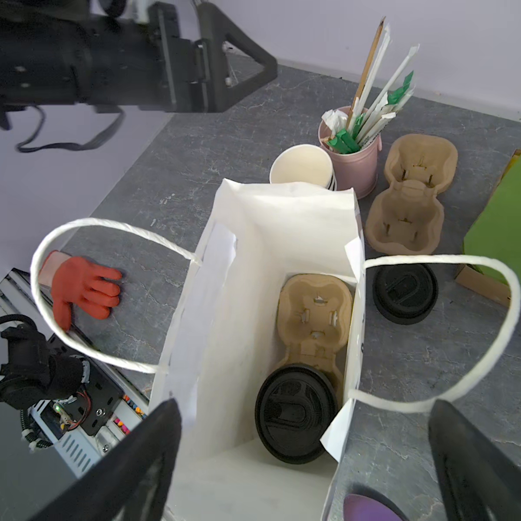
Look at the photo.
For an observer way out past the cardboard carrier at <314, 307> and the takeout coffee, facing the camera, which would be the foreground object, the cardboard carrier at <314, 307> or the takeout coffee?

the cardboard carrier

If I put my fingers on the right side of the takeout coffee, from the camera's view, are they between the takeout coffee and the spare carrier at <409, 193>?

yes

Suppose this photo were printed on window glass so it reads correctly from indoors. Seen from indoors, is the spare carrier at <409, 193> to the left or right of the takeout coffee?

right

Suppose the wrist-camera picture is spun 180 degrees. Of the takeout coffee or the cardboard carrier at <314, 307>, which ends up closer to the image's top?

the takeout coffee

